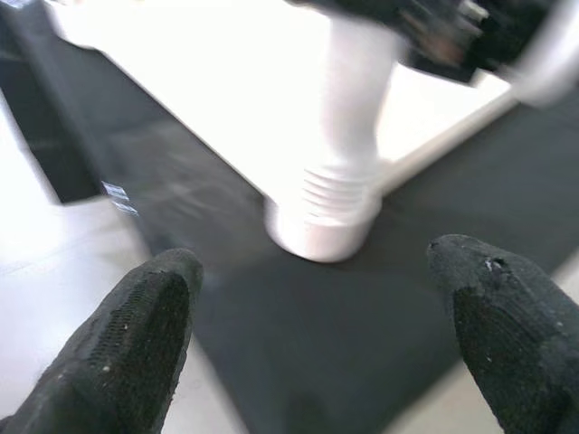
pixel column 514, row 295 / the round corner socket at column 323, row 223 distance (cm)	13.4
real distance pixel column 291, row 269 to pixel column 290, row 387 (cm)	6.1
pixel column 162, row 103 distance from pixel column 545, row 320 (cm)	30.5
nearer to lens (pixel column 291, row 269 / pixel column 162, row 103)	pixel column 291, row 269
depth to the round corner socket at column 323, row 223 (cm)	20.0
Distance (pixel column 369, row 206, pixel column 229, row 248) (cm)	8.3
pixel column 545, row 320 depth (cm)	6.2
